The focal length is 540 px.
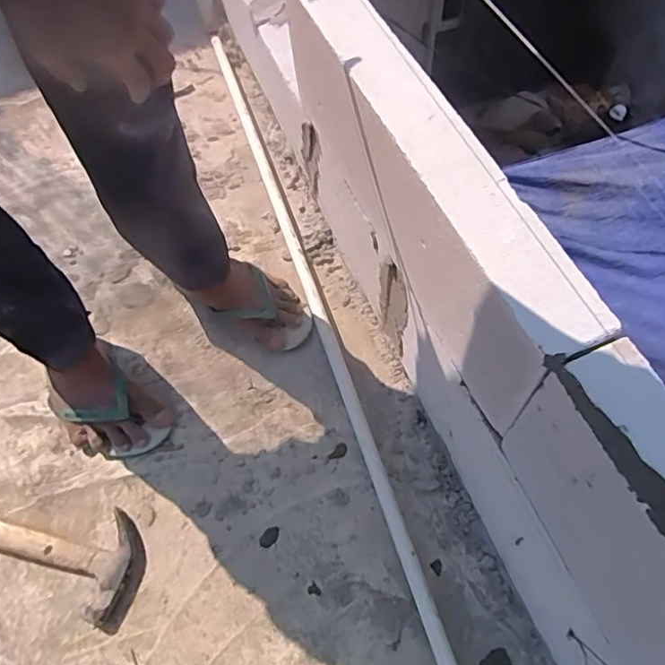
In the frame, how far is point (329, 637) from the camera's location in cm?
70.5

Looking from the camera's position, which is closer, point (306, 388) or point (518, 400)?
point (518, 400)

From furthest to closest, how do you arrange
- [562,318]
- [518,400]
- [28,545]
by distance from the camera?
[28,545], [518,400], [562,318]

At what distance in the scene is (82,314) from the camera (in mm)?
820

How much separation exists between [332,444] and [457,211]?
44.9cm

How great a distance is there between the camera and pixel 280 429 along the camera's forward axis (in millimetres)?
832

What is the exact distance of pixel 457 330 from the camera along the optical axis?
1.853 ft

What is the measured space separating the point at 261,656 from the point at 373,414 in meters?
0.335

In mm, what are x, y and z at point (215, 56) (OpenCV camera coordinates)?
(-250, -608, 1207)

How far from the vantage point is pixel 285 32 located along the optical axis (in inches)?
37.63

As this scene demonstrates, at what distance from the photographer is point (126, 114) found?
2.036 ft

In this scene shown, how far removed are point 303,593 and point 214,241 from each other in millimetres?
516

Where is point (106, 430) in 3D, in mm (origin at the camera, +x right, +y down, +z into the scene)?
(-313, 136, 817)

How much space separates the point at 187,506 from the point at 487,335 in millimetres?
511

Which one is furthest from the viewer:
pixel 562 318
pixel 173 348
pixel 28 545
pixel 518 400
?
pixel 173 348

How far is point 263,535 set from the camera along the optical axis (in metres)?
0.765

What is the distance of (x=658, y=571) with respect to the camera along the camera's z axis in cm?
35.7

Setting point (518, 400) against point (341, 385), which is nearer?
point (518, 400)

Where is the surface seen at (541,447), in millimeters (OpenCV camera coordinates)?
(187, 101, 469)

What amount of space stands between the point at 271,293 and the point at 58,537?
17.42 inches

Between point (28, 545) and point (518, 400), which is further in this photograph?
point (28, 545)

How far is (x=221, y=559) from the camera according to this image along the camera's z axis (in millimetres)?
759

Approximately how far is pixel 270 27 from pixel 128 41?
0.527m
